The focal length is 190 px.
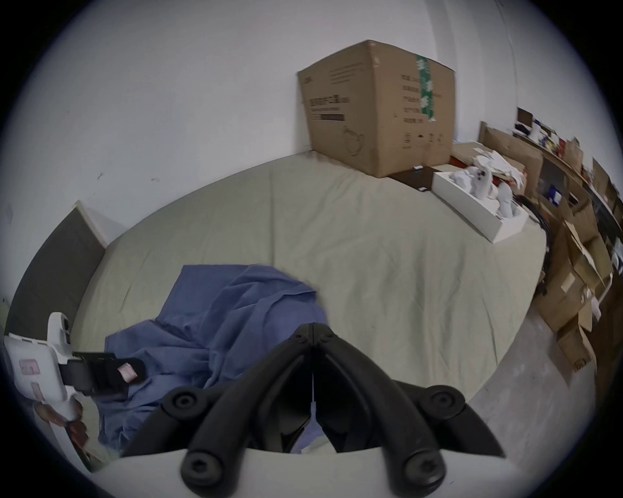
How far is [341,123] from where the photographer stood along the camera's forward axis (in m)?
0.653

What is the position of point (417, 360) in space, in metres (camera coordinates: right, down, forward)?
(0.145, 0.152, 0.197)

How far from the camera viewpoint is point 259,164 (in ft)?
3.154

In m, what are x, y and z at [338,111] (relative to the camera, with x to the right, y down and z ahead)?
(0.112, -0.569, 0.628)

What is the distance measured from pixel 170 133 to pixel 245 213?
0.706 m

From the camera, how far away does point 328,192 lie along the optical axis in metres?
0.563

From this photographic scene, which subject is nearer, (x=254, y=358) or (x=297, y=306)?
(x=254, y=358)

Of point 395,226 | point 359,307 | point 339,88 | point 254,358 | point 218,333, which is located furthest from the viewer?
point 339,88

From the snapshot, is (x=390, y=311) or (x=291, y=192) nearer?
(x=390, y=311)

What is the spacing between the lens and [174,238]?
0.520 m

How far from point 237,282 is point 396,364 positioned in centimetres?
29.5

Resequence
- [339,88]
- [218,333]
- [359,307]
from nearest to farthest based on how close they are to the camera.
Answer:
1. [218,333]
2. [359,307]
3. [339,88]

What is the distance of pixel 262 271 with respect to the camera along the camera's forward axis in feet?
1.095

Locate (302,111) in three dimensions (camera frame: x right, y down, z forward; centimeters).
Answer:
(-4.9, -78.8, 87.8)

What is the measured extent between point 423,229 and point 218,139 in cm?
99.9

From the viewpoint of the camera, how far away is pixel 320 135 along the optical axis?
0.861 meters

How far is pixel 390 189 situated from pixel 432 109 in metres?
0.433

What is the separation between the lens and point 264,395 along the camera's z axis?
0.159 ft

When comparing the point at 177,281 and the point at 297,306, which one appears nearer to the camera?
the point at 297,306

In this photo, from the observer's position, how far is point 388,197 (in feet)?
1.648

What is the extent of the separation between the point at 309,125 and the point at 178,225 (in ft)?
2.811

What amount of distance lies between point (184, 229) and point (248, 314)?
49.4 cm

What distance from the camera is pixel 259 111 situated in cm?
78.6
